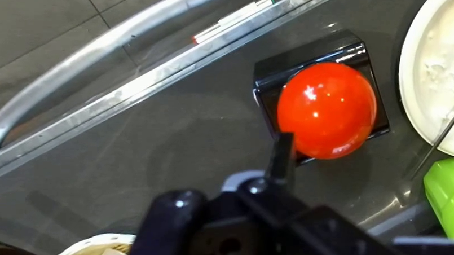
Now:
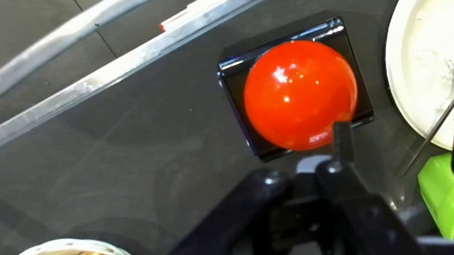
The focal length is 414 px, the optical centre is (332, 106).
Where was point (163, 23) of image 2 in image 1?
[196, 37]
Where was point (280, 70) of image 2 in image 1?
[309, 89]
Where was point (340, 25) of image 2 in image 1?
[363, 48]
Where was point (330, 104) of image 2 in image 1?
[354, 119]
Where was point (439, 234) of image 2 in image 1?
[442, 234]
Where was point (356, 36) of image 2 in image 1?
[374, 55]
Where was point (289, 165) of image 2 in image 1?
[310, 171]
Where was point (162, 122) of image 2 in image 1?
[195, 127]
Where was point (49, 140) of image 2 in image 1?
[93, 143]
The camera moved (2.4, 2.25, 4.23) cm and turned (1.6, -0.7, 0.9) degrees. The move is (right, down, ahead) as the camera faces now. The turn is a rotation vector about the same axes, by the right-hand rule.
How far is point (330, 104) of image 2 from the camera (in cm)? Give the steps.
In image 1: (354, 119)
Lens distortion: small
Without the rotation = (354, 119) rotated by (-1.6, 0.7, -0.9) degrees = (359, 130)
Shift in x = 359 - 330 = 29 px
Pixels from centre = 359 - 332 = 27 px
Depth = (focal length * move right - pixels from centre * move ahead) / shift = (414 * 2.4 - 27 * 4.23) / 29 = (993.6 - 114.21) / 29 = 879.39 / 29 = 30.3 cm
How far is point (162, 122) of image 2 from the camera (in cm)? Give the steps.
In image 1: (195, 127)
Lens distortion: small
Without the rotation = (195, 127) rotated by (-1.6, 0.7, -0.9) degrees = (201, 141)
Shift in x = 201 - 162 = 39 px
Pixels from centre = 201 - 332 = -131 px
Depth = (focal length * move right - pixels from centre * move ahead) / shift = (414 * 2.4 - (-131) * 4.23) / 39 = (993.6 - (-554.13)) / 39 = 1547.73 / 39 = 39.7 cm
